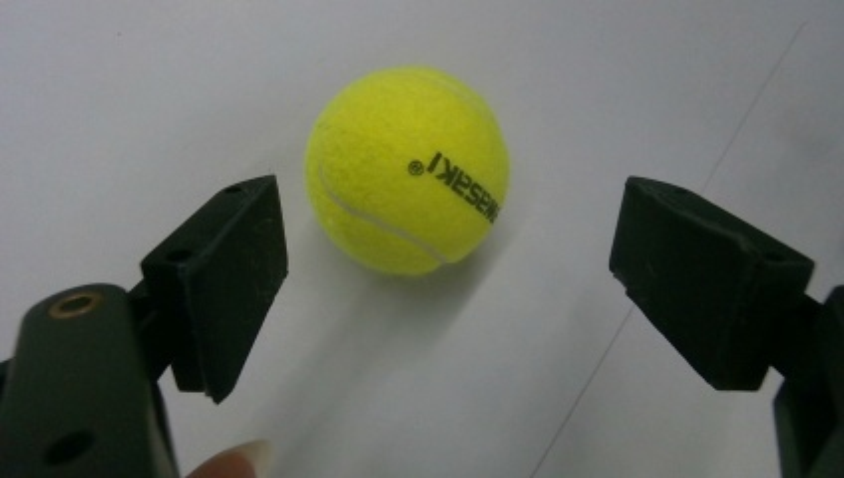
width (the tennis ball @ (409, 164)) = 6.0 cm
